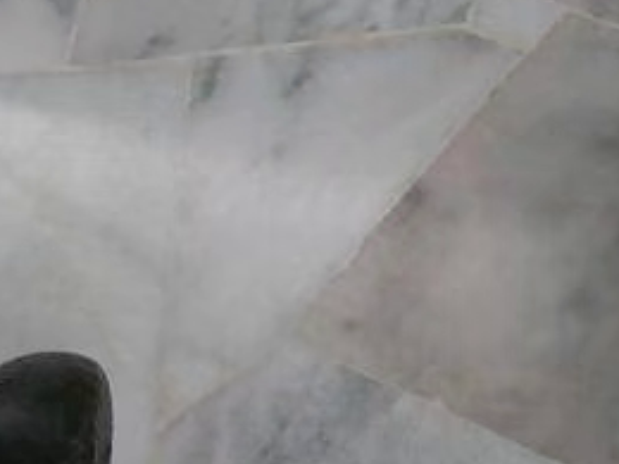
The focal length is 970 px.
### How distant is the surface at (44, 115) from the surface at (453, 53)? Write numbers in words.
three hundred thirty-one millimetres

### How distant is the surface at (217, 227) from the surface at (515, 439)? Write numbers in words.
two hundred seventy-one millimetres

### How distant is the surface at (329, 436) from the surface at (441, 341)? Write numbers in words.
one hundred seven millimetres

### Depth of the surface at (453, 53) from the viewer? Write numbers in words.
seven hundred seventy millimetres

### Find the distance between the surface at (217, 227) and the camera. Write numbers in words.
seven hundred forty-nine millimetres

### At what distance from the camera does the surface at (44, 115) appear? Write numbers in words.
seven hundred ninety-seven millimetres

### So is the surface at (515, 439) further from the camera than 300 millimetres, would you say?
yep

